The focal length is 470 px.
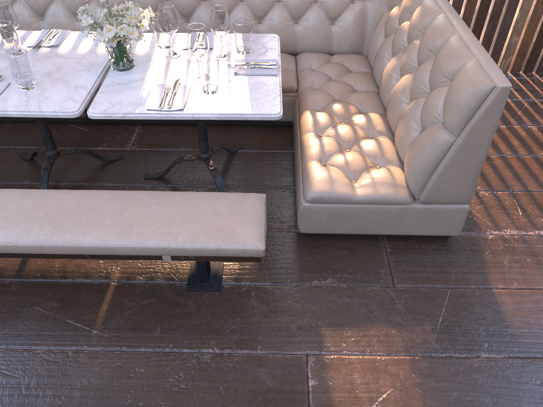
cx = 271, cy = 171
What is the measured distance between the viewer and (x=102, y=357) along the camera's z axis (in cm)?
180

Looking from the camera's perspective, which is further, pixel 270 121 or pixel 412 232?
pixel 270 121

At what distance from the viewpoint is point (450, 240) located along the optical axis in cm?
227

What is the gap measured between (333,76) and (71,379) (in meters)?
2.14

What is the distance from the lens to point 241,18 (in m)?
2.26

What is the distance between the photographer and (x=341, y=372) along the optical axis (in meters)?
1.76

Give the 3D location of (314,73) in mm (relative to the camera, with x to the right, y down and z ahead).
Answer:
(264, -609, 2902)

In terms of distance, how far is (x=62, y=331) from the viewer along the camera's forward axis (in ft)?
6.17

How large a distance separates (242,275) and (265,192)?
0.57 meters

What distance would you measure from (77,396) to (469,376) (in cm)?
144

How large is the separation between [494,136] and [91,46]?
7.92ft

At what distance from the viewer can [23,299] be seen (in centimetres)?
200

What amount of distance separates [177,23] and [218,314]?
1316 mm

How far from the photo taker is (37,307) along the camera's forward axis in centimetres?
196

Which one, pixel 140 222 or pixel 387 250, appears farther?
pixel 387 250

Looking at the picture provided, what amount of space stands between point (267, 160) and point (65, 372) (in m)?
1.49

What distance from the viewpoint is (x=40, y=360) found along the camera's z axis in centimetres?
179

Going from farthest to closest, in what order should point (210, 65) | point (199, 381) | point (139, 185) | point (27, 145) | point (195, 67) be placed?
1. point (27, 145)
2. point (139, 185)
3. point (195, 67)
4. point (210, 65)
5. point (199, 381)

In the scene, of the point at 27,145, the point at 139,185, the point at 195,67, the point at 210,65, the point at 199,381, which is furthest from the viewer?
the point at 27,145

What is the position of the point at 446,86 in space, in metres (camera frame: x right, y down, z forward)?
(0.74, -0.37, 2.00)

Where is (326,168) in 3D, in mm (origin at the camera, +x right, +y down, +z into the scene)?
(257, -17, 2200)

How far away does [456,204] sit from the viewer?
6.93 feet

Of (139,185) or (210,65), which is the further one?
(139,185)
